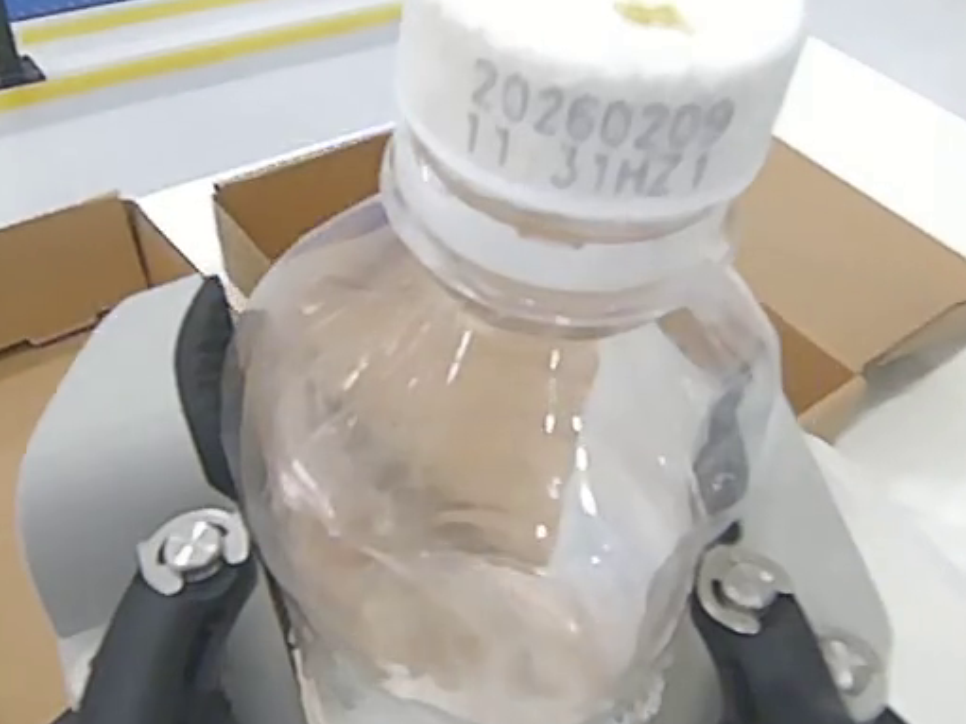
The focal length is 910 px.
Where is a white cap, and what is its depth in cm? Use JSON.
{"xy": [600, 40], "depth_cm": 6.7}
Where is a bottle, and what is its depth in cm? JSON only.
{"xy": [517, 373], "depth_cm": 9.0}
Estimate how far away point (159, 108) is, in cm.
218.8
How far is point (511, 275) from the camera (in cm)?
8.2
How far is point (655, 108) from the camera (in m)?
0.068
